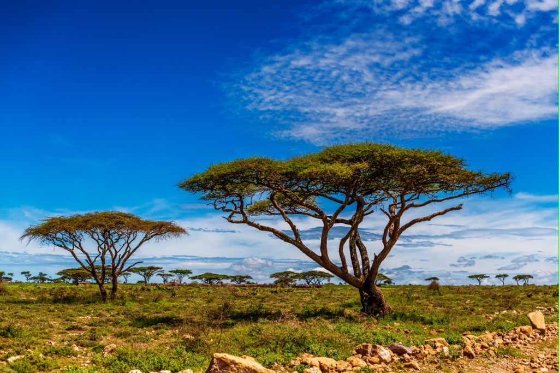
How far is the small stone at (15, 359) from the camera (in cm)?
943.8
